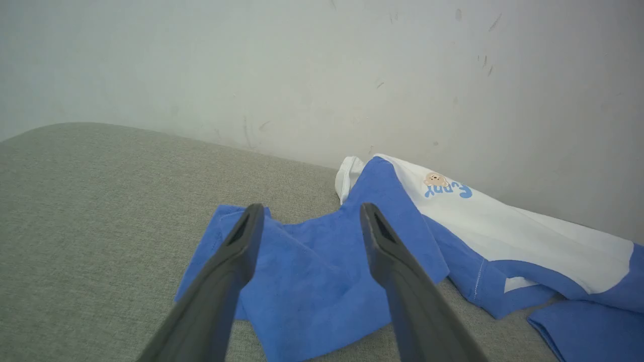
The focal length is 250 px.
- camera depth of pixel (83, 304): 16 centimetres
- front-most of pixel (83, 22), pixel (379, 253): pixel (379, 253)
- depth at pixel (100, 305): 16 centimetres
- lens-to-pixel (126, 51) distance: 44 centimetres
